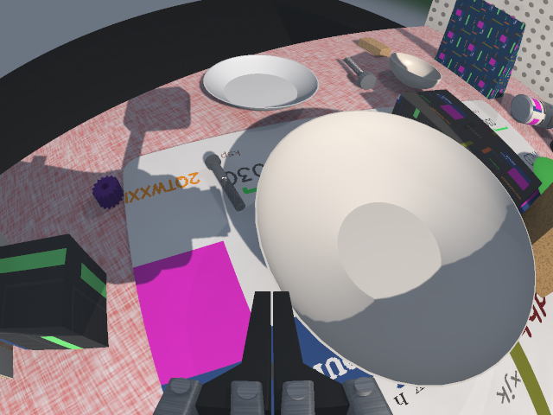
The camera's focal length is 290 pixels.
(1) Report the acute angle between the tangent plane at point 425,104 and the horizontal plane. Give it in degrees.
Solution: 0 degrees
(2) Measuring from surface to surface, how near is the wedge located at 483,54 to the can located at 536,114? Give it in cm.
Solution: 3.5 cm
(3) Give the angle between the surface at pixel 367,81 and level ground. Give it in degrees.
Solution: 89 degrees
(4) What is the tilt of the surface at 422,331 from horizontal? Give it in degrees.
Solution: 31 degrees
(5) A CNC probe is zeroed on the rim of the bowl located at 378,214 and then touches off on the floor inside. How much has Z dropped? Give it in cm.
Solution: 4.7 cm
